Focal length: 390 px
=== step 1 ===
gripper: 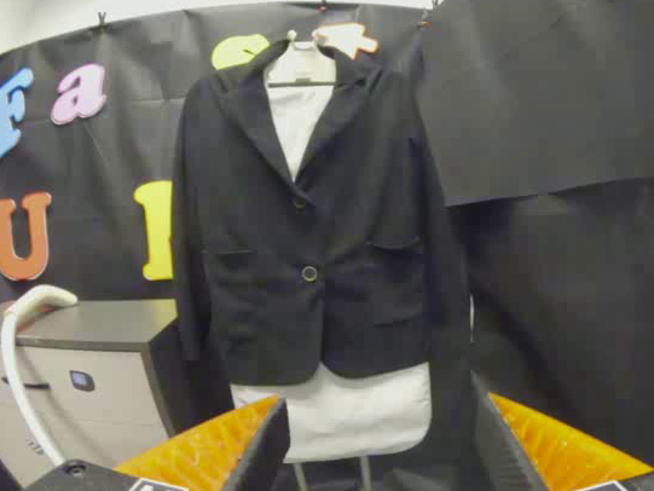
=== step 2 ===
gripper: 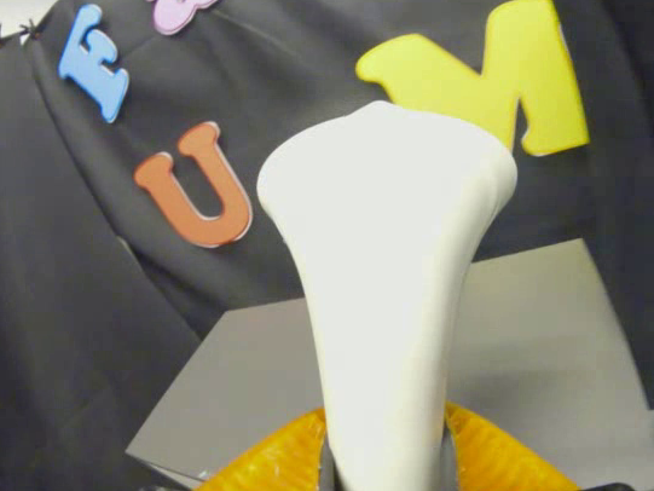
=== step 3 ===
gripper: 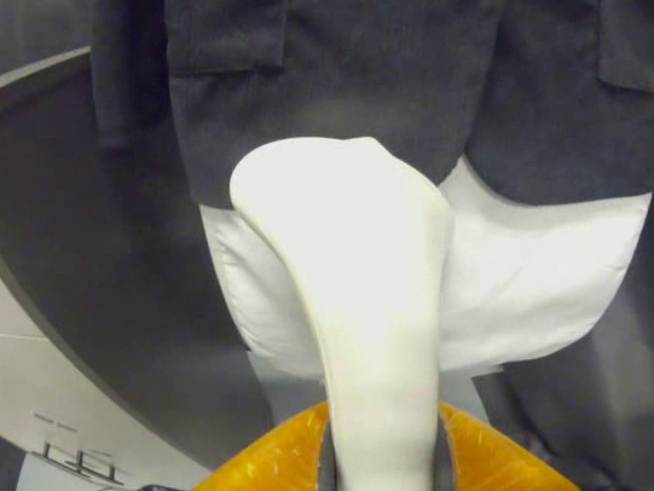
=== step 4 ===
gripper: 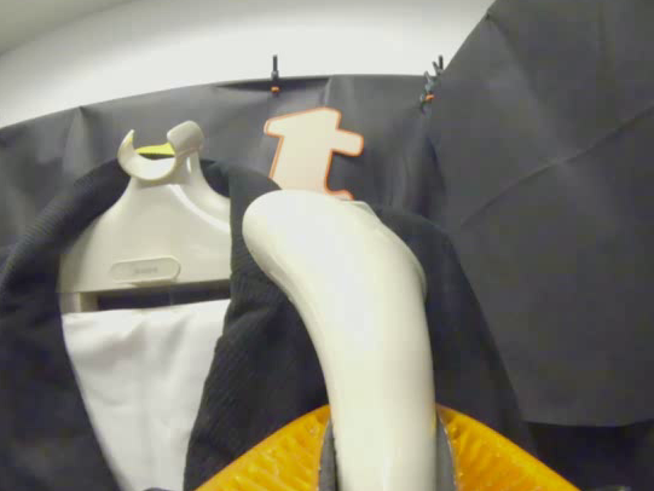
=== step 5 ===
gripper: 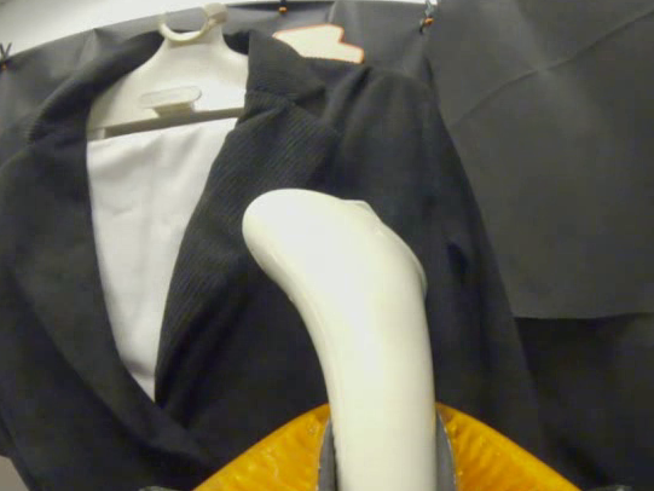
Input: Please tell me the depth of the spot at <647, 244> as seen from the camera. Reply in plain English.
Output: Along the camera's viewing axis, the spot at <647, 244> is 315 mm out.
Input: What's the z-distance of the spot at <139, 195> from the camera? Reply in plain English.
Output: The distance between the camera and the spot at <139, 195> comes out to 232 mm.
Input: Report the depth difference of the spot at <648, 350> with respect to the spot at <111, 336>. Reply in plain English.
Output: The depth of the spot at <648, 350> exceeds that of the spot at <111, 336> by 116 mm.
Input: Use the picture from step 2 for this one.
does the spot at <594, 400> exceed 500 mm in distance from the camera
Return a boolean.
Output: false
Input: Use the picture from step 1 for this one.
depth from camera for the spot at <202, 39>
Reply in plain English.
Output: The spot at <202, 39> lies at roughly 1047 mm from the camera.
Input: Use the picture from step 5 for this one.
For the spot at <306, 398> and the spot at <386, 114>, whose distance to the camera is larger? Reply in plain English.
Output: Of the spot at <306, 398> and the spot at <386, 114>, the more remote from the camera is the spot at <386, 114>.
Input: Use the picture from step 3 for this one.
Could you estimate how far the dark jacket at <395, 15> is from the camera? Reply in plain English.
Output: Measured from the camera, the dark jacket at <395, 15> is 154 mm away.
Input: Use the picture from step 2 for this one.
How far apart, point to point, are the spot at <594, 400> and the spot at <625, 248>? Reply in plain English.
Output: Between the spot at <594, 400> and the spot at <625, 248>, the distance is 142 mm.
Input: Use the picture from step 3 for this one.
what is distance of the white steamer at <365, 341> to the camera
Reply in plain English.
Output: The distance from the camera to the white steamer at <365, 341> is 119 mm.
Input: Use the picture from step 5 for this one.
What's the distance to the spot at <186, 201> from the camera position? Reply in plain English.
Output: The spot at <186, 201> is at a depth of 230 mm.
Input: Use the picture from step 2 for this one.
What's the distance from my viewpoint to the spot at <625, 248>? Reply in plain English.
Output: The distance from the camera to the spot at <625, 248> is 238 mm.
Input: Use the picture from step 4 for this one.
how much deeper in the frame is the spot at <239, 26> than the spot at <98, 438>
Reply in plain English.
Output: The depth gap between the spot at <98, 438> and the farther spot at <239, 26> is 787 mm.
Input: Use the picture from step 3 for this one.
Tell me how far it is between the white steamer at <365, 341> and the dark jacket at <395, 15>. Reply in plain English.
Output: A straight line from the white steamer at <365, 341> to the dark jacket at <395, 15> would be 167 mm long.
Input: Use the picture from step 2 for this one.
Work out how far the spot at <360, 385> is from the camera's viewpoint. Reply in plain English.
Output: Along the camera's viewing axis, the spot at <360, 385> is 112 mm out.
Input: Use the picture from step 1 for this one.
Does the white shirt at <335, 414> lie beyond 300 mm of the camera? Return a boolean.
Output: true
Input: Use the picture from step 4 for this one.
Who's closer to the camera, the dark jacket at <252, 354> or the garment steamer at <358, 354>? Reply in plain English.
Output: Out of the dark jacket at <252, 354> and the garment steamer at <358, 354>, closest to the camera is the garment steamer.
